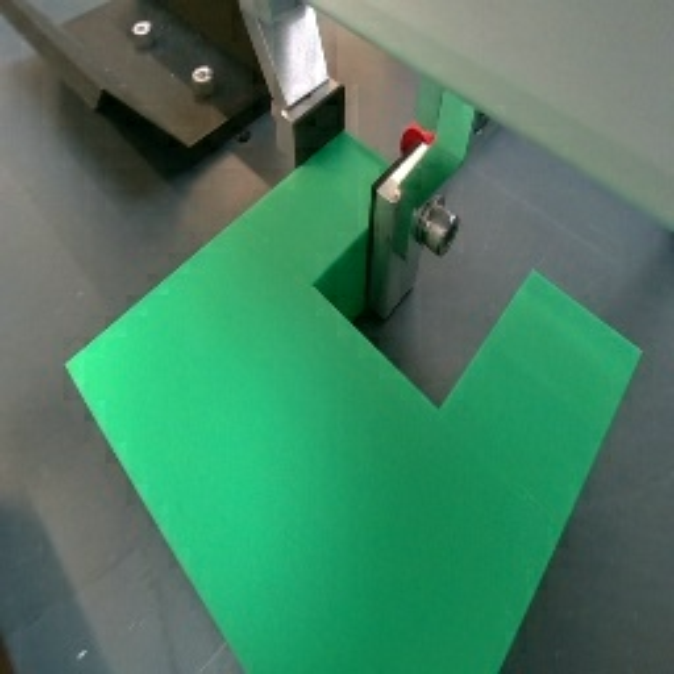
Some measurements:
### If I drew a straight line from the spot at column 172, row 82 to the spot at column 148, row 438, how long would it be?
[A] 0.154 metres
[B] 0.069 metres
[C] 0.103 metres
[A]

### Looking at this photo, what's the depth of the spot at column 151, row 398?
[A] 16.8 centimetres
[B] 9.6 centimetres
[B]

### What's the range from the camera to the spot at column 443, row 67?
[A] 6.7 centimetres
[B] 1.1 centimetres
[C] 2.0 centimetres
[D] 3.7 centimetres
[A]

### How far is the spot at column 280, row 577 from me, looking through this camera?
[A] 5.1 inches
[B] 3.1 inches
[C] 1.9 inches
[B]

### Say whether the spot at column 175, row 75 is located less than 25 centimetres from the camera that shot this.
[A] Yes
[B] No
[A]

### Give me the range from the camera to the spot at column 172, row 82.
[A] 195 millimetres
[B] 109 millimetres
[A]

